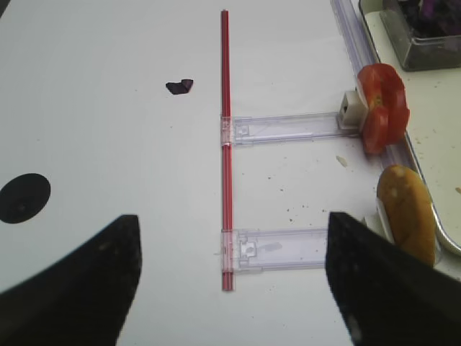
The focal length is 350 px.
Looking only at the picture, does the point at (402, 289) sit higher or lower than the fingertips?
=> lower
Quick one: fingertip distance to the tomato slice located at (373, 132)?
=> 26.6 centimetres
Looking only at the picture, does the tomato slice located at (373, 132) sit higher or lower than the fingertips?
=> higher
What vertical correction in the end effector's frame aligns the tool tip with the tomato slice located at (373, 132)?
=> 3.4 centimetres down
